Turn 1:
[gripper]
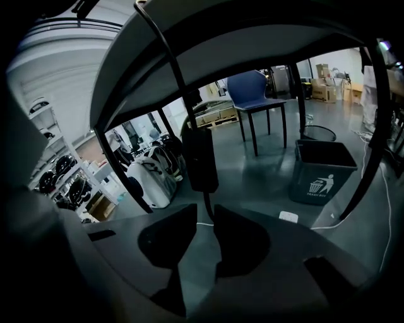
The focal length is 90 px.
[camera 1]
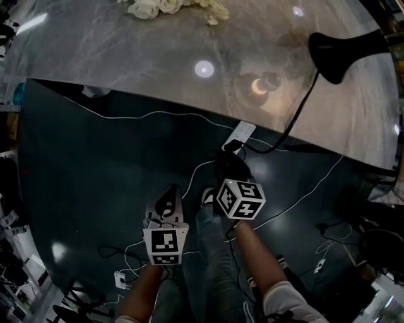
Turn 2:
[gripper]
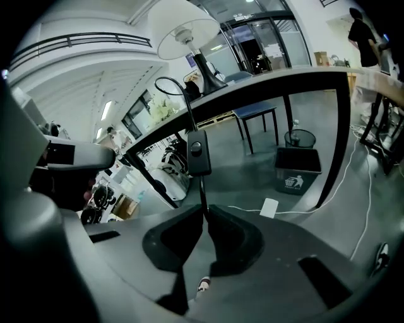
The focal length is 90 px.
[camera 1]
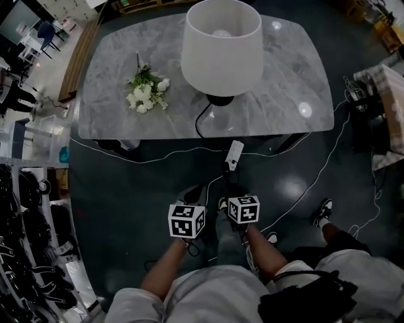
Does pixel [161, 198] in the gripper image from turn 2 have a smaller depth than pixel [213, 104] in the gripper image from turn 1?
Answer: yes
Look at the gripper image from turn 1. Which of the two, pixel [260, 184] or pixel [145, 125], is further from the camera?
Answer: pixel [145, 125]
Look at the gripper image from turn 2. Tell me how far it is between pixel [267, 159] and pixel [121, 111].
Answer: 21.5 ft
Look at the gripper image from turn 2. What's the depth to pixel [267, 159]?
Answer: 2.8 ft
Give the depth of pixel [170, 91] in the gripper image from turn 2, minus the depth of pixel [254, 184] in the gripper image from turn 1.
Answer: 7.3 ft
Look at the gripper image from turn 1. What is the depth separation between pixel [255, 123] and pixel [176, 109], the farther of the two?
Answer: 4.9 ft
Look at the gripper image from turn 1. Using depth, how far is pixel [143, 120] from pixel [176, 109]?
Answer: 7.1 ft
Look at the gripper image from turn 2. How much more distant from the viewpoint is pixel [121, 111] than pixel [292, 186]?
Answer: 11.3 ft
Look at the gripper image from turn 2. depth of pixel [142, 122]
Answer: 13.8 ft
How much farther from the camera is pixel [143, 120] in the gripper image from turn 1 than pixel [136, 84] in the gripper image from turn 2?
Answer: 3.3 ft
